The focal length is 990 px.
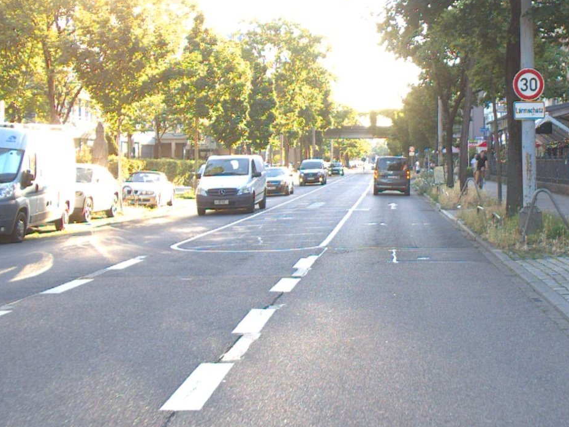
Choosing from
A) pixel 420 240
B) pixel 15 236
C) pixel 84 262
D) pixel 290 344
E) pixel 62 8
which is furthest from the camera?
pixel 62 8

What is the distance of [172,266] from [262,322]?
18.6 ft

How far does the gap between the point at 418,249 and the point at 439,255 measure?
1347 millimetres

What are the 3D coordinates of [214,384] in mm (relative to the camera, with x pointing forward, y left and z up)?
(7024, 477, -1125)

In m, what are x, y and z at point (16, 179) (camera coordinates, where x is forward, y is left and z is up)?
(22.30, 5.79, 0.74)

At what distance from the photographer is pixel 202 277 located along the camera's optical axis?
541 inches

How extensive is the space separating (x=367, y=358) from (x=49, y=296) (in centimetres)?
545

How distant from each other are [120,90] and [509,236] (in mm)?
19644

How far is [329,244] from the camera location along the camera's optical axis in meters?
18.9

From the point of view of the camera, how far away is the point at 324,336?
28.8 ft

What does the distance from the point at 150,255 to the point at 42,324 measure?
7.49m

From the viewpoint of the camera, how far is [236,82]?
4909 centimetres

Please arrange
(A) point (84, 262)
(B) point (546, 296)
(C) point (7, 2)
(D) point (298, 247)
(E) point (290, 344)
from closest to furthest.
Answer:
(E) point (290, 344), (B) point (546, 296), (A) point (84, 262), (D) point (298, 247), (C) point (7, 2)

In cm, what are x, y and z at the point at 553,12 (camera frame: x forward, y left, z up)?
(1956, -547, 390)

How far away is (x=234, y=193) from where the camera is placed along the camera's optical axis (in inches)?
1313

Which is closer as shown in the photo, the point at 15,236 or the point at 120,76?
the point at 15,236

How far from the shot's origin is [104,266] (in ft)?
51.7

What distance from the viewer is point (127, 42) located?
3290 centimetres

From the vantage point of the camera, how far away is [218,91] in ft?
162

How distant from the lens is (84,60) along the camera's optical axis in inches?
1306

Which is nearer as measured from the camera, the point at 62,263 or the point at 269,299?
the point at 269,299

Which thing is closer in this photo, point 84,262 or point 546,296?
point 546,296

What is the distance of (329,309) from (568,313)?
97.3 inches
